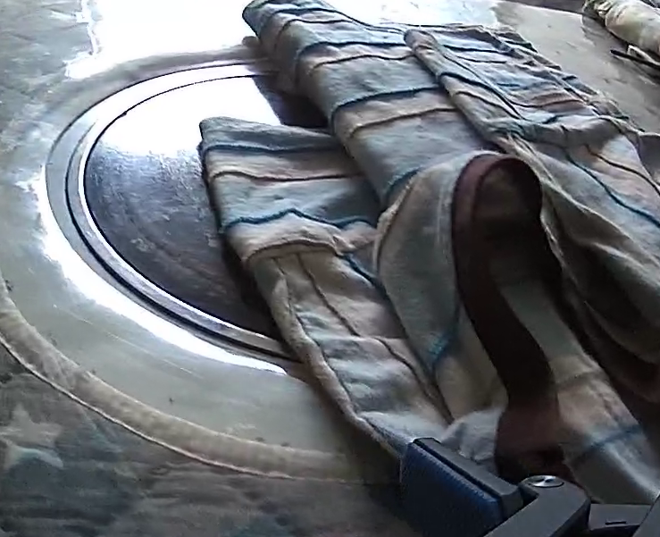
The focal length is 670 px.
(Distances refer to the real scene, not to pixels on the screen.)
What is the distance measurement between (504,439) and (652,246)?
0.444 ft

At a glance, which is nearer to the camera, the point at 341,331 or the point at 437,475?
the point at 437,475

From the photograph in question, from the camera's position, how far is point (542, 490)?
0.100m

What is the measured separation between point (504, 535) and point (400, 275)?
0.485 ft

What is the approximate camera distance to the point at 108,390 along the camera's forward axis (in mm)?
186

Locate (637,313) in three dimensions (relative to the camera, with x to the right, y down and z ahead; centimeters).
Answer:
(11.3, 1.5, 22.3)

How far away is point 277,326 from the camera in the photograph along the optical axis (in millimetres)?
224

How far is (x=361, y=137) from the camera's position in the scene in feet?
0.959

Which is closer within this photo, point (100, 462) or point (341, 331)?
point (100, 462)

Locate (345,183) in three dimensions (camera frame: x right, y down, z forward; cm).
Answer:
(0.7, -3.8, 29.4)

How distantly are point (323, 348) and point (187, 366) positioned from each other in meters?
0.044

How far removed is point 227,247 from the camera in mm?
252

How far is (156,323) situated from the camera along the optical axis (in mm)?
215

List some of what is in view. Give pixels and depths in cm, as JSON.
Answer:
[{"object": "garment", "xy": [452, 225], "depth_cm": 21.5}]

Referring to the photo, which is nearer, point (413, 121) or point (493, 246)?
point (493, 246)

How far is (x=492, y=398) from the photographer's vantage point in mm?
191

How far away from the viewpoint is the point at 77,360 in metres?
0.192

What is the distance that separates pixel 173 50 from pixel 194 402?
0.908ft
